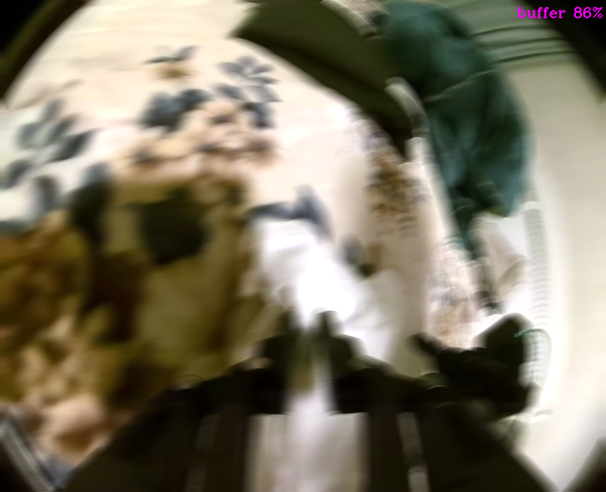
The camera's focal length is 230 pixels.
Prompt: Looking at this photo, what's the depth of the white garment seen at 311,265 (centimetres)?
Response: about 14.4 centimetres

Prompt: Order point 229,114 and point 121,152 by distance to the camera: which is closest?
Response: point 121,152

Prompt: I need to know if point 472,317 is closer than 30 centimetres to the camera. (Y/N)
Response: N

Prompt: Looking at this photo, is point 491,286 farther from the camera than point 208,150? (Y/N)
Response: Y

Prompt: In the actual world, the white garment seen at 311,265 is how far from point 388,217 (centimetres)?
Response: about 16.8 centimetres

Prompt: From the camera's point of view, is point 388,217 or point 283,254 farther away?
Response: point 388,217

